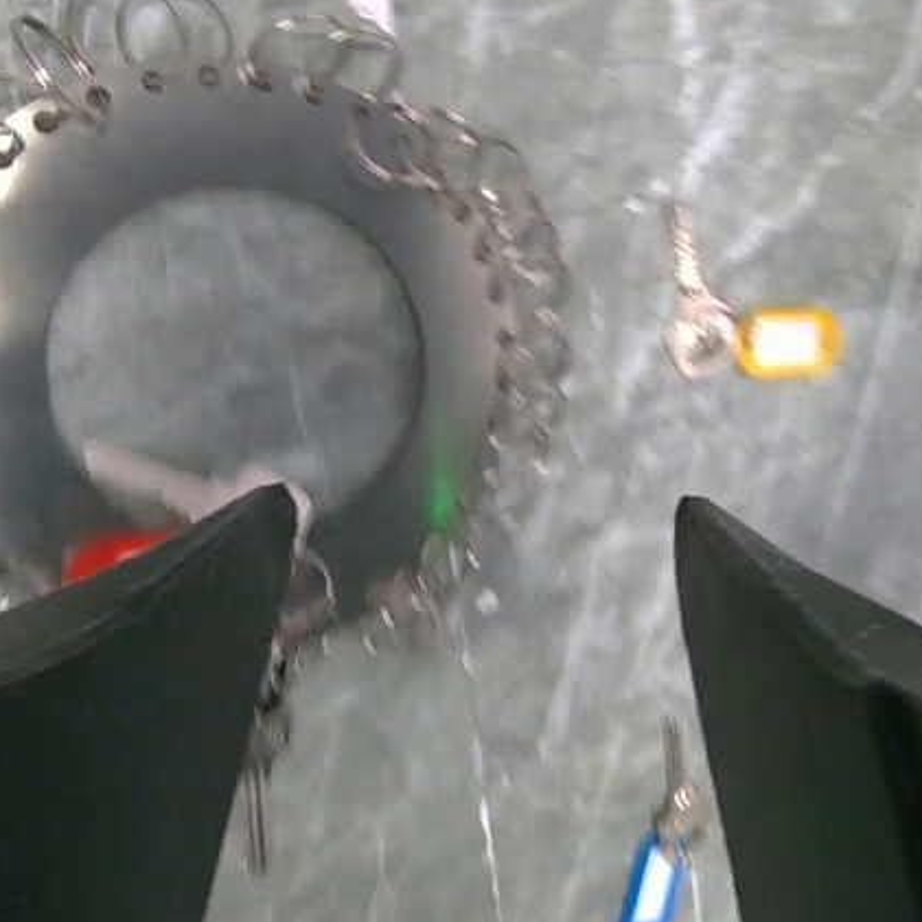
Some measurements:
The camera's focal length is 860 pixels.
Measured across, the yellow-tagged key comes to 2.3 centimeters.
